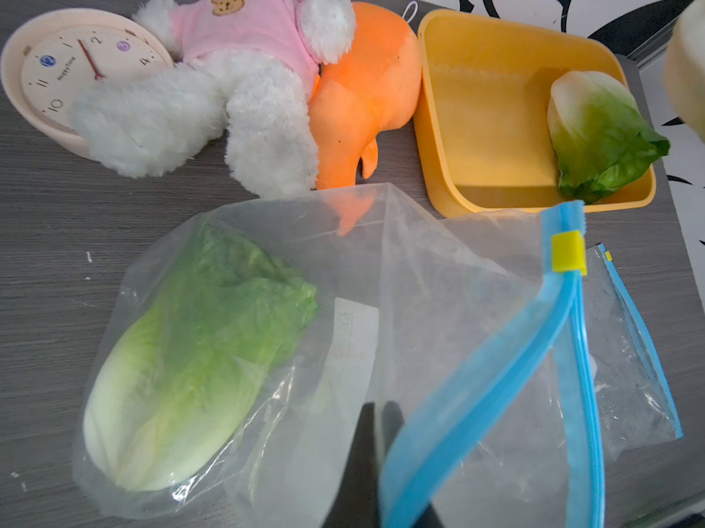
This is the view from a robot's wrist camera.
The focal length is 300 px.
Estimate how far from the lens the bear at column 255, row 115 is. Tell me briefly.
Roughly 8.8 inches.
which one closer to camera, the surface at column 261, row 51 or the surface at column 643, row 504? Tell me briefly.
I'd say the surface at column 261, row 51.
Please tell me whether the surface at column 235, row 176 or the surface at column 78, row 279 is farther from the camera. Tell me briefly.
That would be the surface at column 78, row 279.
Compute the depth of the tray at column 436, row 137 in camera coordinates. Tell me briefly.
It's about 12.0 inches away.
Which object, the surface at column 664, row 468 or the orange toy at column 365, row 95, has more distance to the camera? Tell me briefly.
The surface at column 664, row 468 lies farther out.
